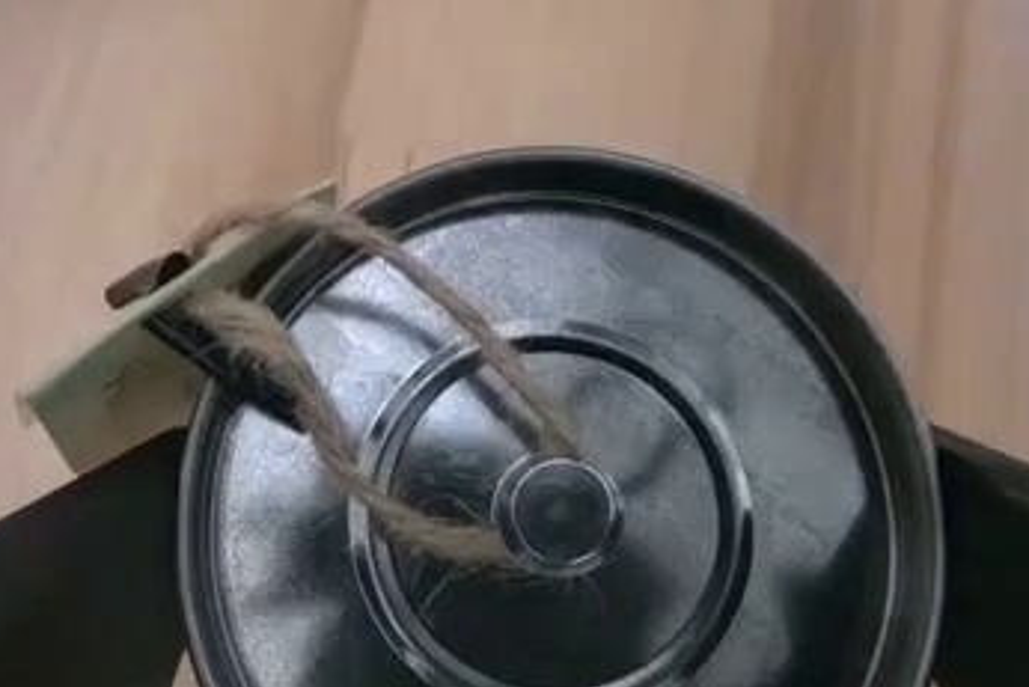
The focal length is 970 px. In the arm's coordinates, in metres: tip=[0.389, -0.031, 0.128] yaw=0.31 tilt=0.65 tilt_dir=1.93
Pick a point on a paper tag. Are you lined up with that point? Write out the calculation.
Paper tag: pixel (117, 394)
Spot straight below the gripper: (543, 467)
Gap right in the image: about -0.042 m
Gap up in the image: about 0.005 m
Image right, in the arm's axes = (cos(yaw), sin(yaw)) = (cos(0.31), sin(0.31)) = (0.952, 0.305)
Image up, in the arm's axes = (-sin(yaw), cos(yaw)) = (-0.305, 0.952)
Move = gap right * image right + gap up * image up = -0.042 * (0.952, 0.305) + 0.005 * (-0.305, 0.952) = (-0.042, -0.008) m
Target = tip + move = (0.389, -0.031) + (-0.042, -0.008) = (0.347, -0.039) m
Length of the move = sqrt((-0.042)^2 + (-0.008)^2) = 0.043 m
Lined up (within 0.02 m)? 0.043 >= 0.02, so no
